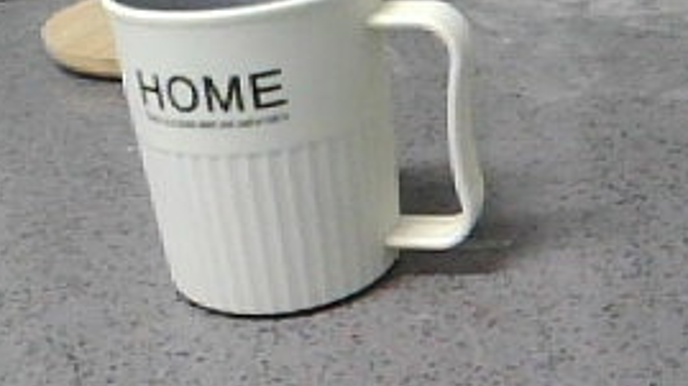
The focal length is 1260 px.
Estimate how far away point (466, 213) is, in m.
0.383
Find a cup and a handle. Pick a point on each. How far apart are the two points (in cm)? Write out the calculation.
Cup: at (259, 83), depth ≈ 34.6 cm
Handle: at (436, 19), depth ≈ 35.6 cm
Difference across the image ≈ 5.3 cm
Depth difference = 35.6 − 34.6 = 1.0 cm
Straight-line distance = √(difference across the image² + depth difference²) = √(5.3² + 1.0²) = 5.4 cm
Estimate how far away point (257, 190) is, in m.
0.362
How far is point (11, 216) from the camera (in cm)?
47.4
